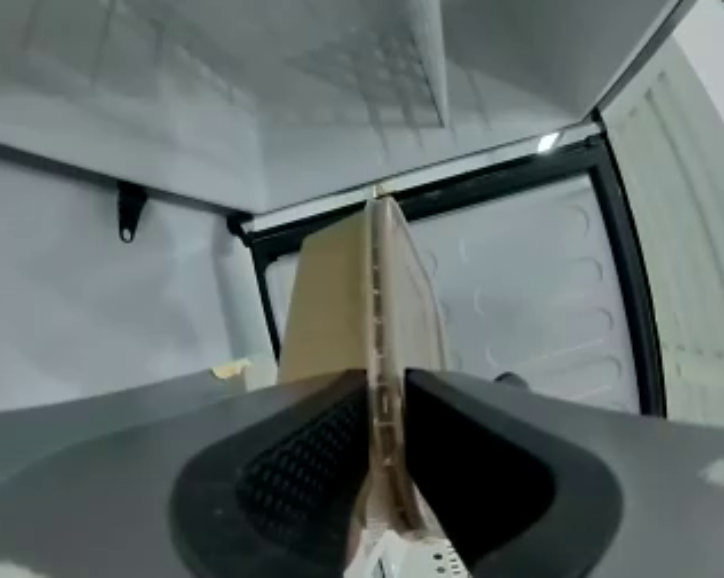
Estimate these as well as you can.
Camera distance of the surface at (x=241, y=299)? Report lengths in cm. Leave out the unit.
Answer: 41.9
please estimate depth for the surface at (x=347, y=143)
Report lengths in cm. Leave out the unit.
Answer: 37.3
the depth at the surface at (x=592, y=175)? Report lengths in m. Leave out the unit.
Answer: 0.310
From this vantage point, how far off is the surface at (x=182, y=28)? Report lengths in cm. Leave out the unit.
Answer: 27.4
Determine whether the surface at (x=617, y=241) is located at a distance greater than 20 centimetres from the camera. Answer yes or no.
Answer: Yes
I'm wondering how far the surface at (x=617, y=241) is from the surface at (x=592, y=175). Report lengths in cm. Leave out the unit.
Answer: 7.6
